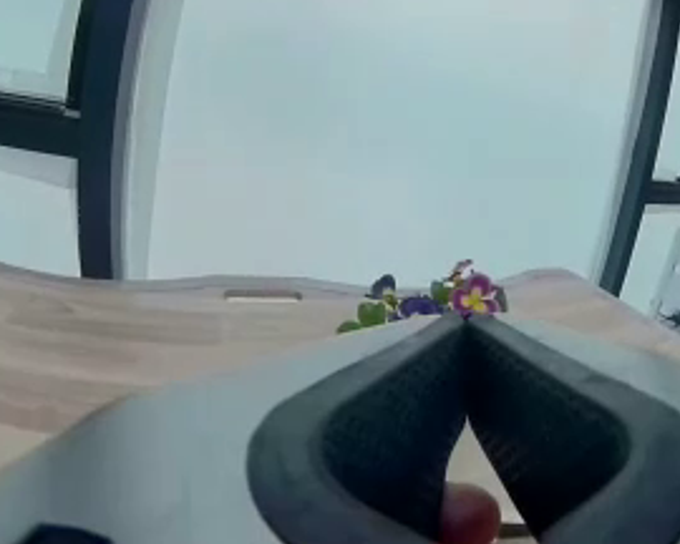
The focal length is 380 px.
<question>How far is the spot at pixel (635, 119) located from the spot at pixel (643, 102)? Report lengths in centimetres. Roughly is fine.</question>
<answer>8 cm</answer>
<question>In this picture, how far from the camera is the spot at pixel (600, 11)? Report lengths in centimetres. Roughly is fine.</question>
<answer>84 cm</answer>
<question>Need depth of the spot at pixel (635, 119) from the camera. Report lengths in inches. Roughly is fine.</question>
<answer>41 in</answer>
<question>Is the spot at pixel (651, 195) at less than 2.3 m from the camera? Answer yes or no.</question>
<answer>Yes</answer>
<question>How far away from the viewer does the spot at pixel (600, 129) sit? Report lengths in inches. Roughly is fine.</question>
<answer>42 in</answer>
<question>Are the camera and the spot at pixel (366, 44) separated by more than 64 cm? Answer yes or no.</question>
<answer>Yes</answer>
